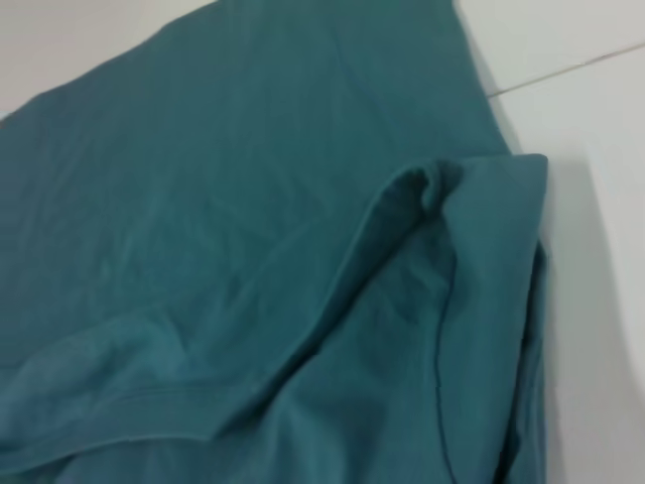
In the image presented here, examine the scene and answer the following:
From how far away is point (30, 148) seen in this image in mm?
524

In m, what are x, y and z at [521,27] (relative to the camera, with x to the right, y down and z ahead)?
(0.106, -0.120, 0.341)

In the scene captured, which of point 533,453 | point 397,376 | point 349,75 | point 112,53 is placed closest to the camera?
point 533,453

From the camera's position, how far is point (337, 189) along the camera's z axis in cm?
34.0

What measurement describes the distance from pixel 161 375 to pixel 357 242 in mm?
129

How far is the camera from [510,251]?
0.266 meters

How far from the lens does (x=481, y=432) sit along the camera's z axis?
23.8cm

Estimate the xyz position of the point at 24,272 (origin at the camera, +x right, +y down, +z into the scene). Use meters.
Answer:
(-0.216, 0.020, 0.438)

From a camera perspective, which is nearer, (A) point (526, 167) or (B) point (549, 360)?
(B) point (549, 360)

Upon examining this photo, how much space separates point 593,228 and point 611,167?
3.2 centimetres

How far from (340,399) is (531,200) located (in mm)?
123

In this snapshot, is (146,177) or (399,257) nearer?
(399,257)

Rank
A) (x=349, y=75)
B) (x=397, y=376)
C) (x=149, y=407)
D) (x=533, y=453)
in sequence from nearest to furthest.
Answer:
1. (x=533, y=453)
2. (x=397, y=376)
3. (x=149, y=407)
4. (x=349, y=75)

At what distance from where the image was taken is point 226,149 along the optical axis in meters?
0.405

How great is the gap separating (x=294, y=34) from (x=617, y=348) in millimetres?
304

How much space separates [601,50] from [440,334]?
166 mm

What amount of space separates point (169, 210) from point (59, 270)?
0.300 feet

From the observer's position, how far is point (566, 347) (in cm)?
24.6

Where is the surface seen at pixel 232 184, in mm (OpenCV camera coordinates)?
(-61, -38, 384)

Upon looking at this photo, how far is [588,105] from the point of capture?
297 millimetres

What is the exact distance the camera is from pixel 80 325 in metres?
0.381

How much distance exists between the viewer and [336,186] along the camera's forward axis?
34.2 cm

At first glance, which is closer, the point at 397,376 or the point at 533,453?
the point at 533,453
